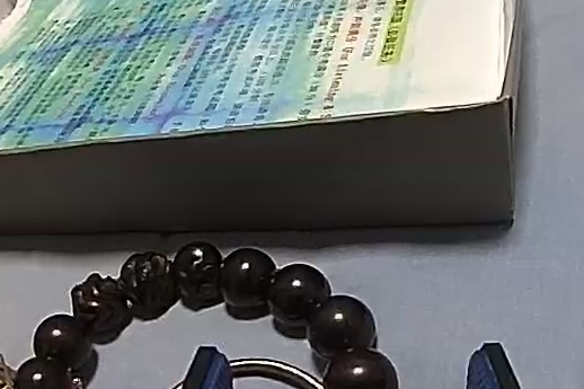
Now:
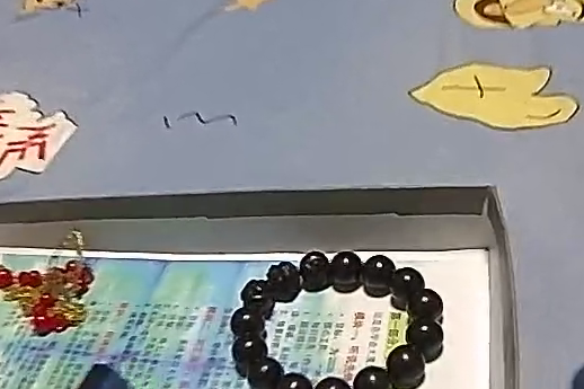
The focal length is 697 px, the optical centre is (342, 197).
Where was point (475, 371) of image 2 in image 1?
out of view
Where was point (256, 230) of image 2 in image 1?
out of view
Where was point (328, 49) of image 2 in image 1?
out of view
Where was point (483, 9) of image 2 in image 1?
out of view
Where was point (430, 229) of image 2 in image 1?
out of view
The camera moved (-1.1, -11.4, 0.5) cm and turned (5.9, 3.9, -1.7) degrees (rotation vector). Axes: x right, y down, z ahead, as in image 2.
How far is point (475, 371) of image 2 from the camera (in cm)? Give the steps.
Match in image 1: out of view, so can't triangulate
Estimated depth: about 25.2 cm
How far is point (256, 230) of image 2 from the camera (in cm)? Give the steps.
Match in image 1: out of view, so can't triangulate
Estimated depth: about 31.8 cm
